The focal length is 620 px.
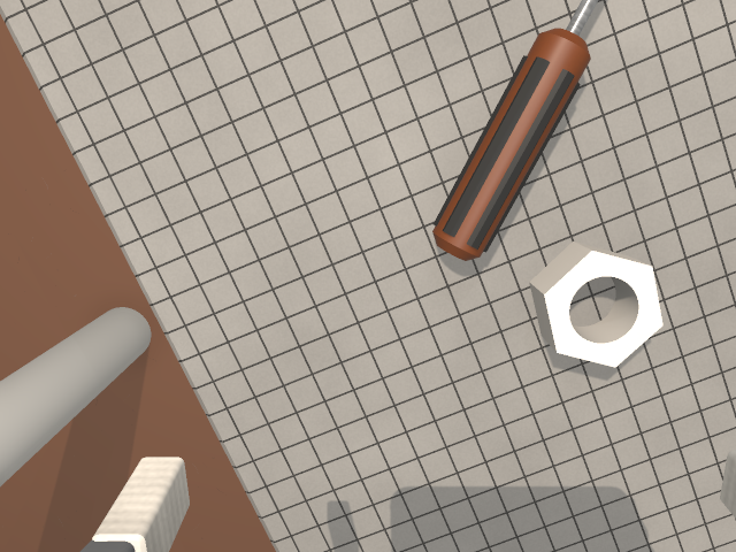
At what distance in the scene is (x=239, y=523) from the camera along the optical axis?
3.642ft

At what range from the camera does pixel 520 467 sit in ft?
0.69

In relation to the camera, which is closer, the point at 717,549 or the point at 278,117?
the point at 278,117

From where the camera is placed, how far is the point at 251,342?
7.91 inches

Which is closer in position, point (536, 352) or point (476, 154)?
point (476, 154)

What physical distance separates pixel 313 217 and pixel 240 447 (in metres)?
0.08

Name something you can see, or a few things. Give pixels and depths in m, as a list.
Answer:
- screwdriver (514,139): 0.171 m
- nut (621,320): 0.190 m

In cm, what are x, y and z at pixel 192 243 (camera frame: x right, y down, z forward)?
(-5.5, -1.0, 19.4)

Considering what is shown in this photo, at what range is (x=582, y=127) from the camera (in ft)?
0.61

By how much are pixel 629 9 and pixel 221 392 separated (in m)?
0.17

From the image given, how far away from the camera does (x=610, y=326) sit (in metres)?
0.19

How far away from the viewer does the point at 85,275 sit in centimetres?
101.3

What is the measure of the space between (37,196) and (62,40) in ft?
3.01

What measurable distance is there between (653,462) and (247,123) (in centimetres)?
17.5

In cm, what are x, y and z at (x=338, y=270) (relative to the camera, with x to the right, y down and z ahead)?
(-0.9, -0.2, 19.6)

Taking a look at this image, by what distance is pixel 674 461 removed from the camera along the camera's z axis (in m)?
0.21

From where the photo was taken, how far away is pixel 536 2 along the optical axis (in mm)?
179

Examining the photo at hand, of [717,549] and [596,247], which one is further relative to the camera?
[717,549]
